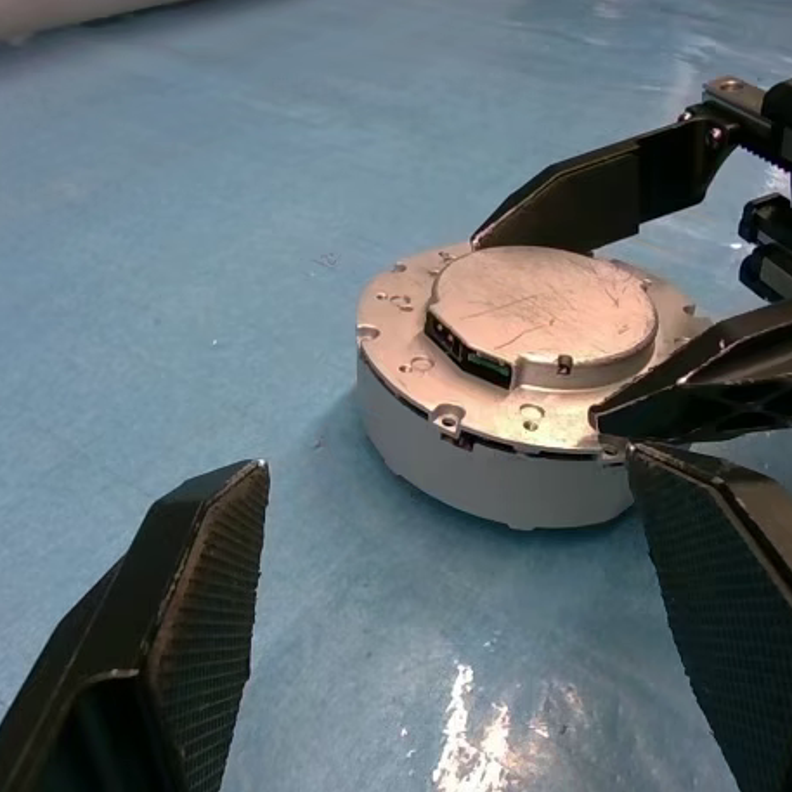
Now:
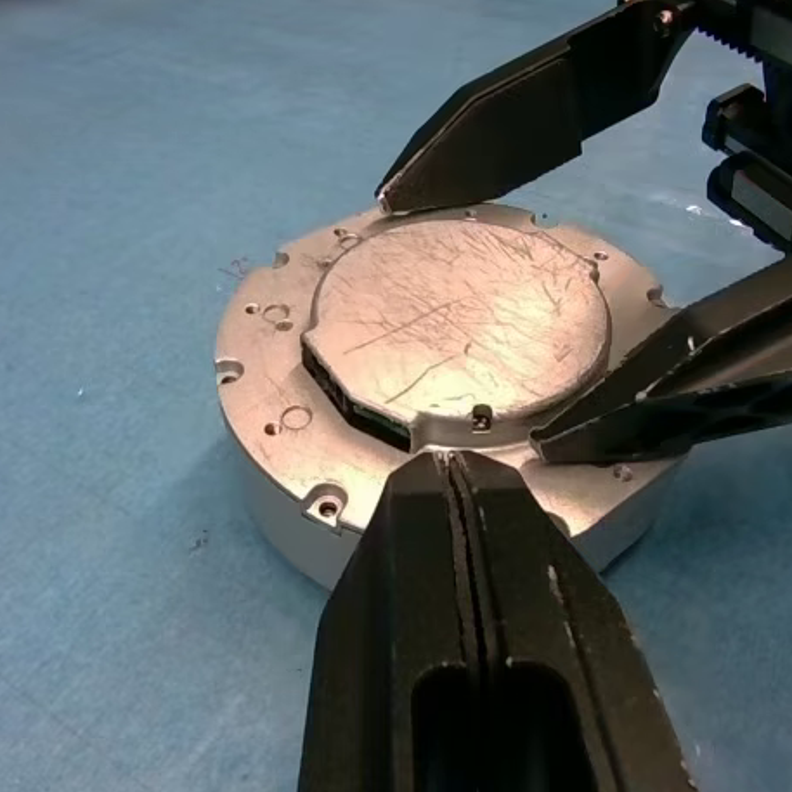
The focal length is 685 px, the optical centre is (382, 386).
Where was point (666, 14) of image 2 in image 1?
moved
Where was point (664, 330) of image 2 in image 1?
moved
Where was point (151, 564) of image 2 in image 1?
[284, 455]
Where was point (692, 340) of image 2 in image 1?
moved
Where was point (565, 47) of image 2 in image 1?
moved
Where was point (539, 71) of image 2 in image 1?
moved
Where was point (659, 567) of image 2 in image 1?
hidden
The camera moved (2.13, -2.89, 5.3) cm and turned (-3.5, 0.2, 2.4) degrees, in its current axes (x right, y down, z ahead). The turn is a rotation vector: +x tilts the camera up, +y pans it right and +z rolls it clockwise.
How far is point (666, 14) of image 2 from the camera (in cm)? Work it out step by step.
Match in image 1: it moved, so can't triangulate
Depth by eye ≈ 14.1 cm
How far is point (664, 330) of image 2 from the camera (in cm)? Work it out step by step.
Match in image 1: it moved, so can't triangulate
Depth by eye ≈ 11.0 cm
